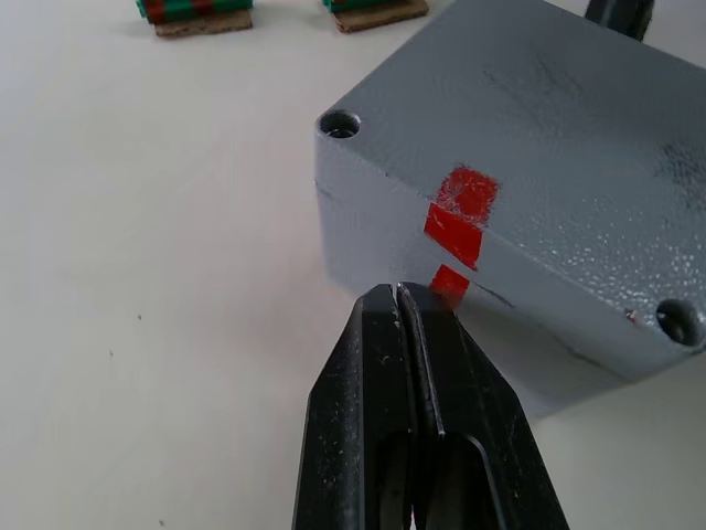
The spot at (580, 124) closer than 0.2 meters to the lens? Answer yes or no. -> Yes
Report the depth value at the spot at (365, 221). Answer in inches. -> Around 3.7 inches
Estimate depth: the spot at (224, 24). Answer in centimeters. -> Around 18.8 centimeters
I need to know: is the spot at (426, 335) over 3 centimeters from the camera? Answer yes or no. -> Yes
